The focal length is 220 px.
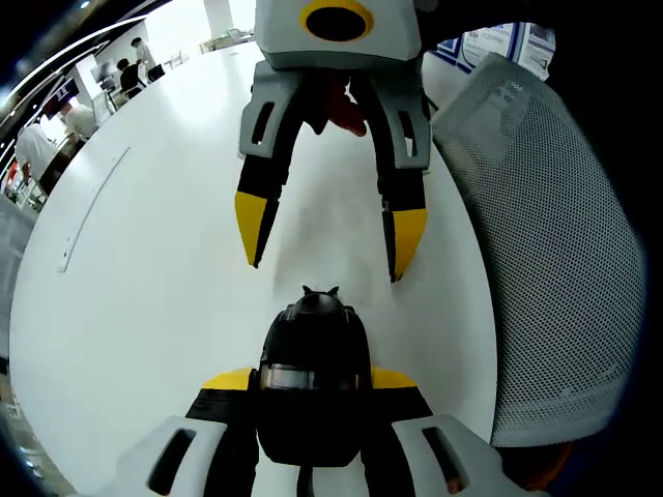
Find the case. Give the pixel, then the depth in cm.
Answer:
[312, 343], 8.1 cm

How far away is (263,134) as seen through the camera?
112 mm

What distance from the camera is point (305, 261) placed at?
0.176m

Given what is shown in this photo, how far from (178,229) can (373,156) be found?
230 millimetres

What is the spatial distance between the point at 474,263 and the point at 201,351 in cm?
25.3

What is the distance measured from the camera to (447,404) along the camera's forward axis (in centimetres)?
12.3

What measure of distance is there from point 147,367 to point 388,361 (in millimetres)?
211

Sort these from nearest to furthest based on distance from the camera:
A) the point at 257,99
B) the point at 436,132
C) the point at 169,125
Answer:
the point at 257,99 → the point at 436,132 → the point at 169,125

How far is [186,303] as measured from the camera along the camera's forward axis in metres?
0.162

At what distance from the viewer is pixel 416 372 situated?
0.137 metres

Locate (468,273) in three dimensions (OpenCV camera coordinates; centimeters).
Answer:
(13.5, 1.2, 16.7)

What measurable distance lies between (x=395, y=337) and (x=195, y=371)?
0.524 feet

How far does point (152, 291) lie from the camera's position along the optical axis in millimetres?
167

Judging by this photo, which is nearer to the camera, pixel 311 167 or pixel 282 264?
pixel 282 264

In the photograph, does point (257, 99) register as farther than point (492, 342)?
No

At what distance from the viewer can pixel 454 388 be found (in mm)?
128

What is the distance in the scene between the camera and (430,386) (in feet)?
0.431

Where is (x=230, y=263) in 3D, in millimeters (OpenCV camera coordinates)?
(-78, 3, 177)
